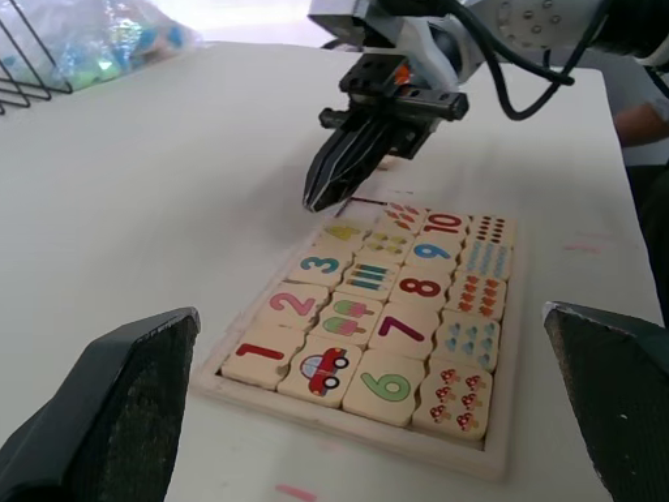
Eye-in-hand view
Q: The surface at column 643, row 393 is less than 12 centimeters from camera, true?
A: Yes.
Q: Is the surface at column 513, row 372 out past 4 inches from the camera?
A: Yes.
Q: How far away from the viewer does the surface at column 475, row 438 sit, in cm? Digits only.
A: 19.5
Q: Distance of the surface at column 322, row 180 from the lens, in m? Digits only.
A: 0.306
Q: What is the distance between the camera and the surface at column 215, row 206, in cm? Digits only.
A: 35.4
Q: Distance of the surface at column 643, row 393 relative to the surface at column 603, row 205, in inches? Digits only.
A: 13.0
